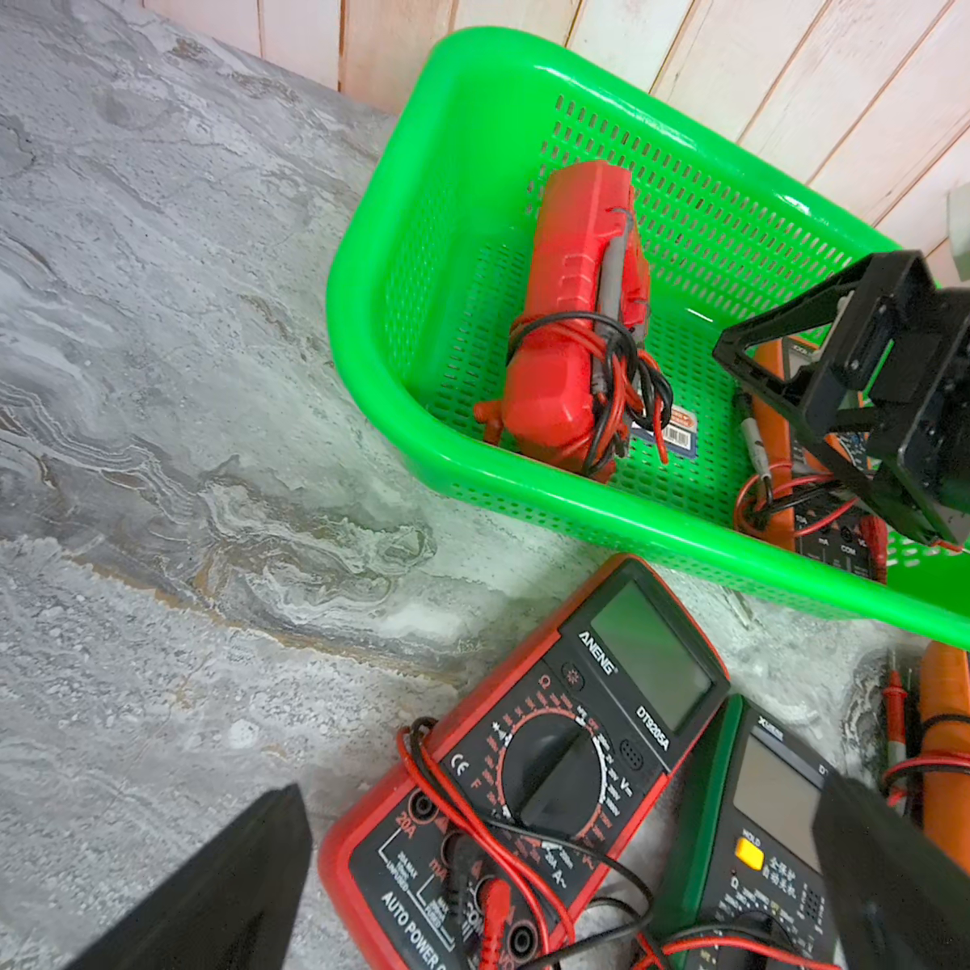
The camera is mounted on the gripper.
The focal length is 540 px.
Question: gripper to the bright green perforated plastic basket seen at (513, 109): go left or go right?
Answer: I'm going with left.

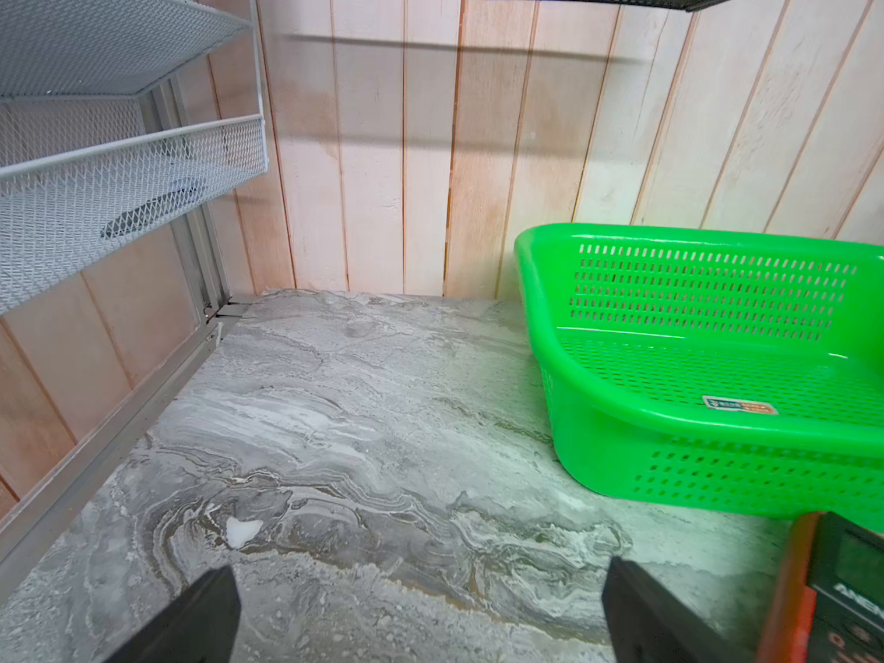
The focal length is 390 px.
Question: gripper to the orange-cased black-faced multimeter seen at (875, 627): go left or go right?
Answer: I'm going with right.

